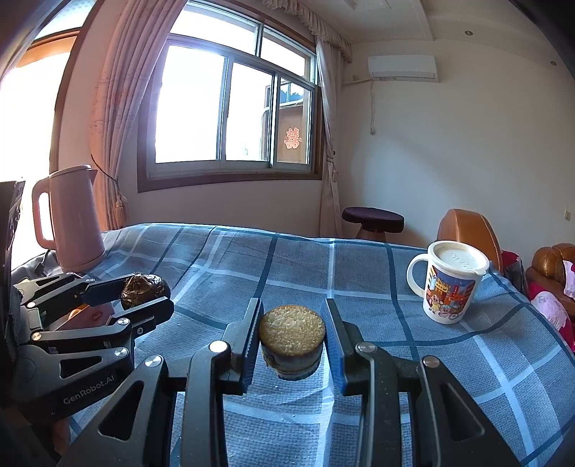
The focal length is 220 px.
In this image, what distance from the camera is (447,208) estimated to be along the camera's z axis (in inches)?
70.61

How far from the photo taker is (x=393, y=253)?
0.356 meters

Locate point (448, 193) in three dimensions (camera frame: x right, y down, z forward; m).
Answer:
(1.591, -0.546, 1.751)

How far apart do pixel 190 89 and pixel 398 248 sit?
152.7cm

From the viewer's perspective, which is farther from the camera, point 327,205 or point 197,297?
point 327,205

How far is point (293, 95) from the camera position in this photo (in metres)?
1.829

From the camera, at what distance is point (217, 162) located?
1405 millimetres

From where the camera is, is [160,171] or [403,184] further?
[403,184]

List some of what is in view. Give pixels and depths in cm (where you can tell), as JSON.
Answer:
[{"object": "pink kettle", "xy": [73, 220]}, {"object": "lidded cartoon mug", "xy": [451, 284], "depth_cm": 22.1}, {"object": "fruit", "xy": [145, 285], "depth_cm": 13.6}]

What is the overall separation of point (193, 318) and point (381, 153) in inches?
96.08

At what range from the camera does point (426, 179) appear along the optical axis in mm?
1874

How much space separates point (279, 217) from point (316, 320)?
6.180 feet

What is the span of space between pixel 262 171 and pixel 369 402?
71.27 inches

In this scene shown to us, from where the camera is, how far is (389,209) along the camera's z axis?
7.297 feet

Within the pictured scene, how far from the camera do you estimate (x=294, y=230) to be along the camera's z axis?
2160 mm

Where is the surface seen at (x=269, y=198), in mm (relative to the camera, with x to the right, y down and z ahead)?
(-168, -411, 1806)

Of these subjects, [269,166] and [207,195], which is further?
[269,166]

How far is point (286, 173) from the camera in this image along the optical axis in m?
1.879
